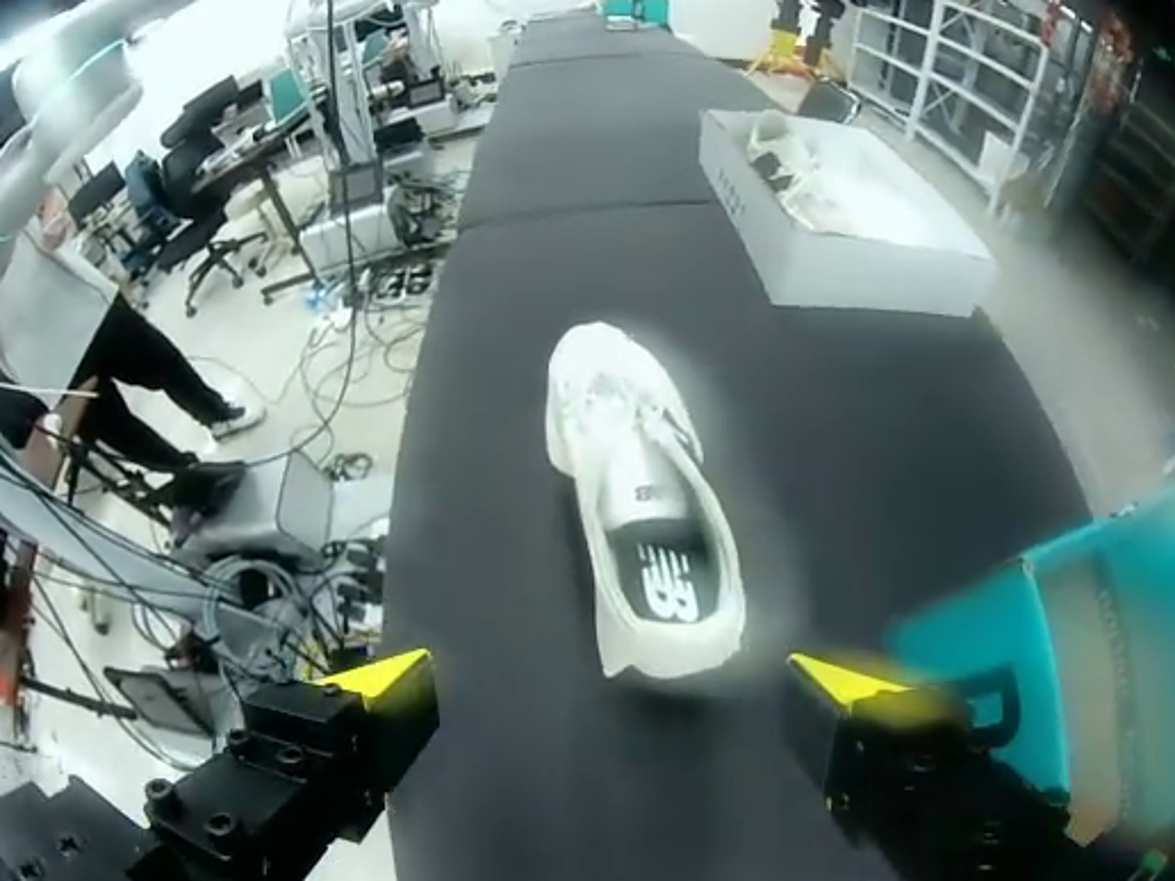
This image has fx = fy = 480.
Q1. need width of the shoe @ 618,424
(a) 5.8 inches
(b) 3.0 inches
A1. (b) 3.0 inches

